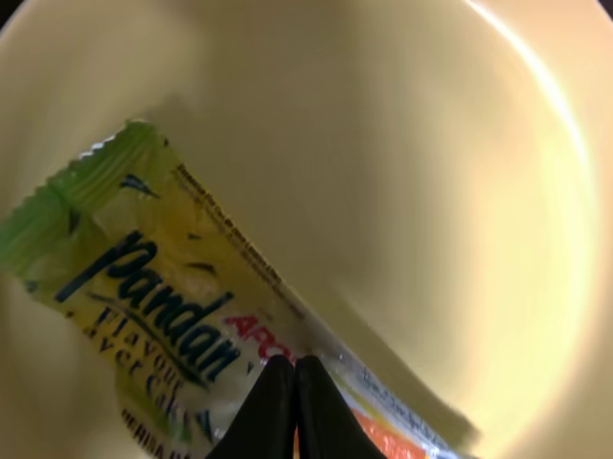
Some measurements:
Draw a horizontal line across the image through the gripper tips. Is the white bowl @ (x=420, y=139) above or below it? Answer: above
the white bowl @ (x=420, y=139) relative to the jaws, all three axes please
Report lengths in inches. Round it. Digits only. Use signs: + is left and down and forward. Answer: [-2, -2, 2]
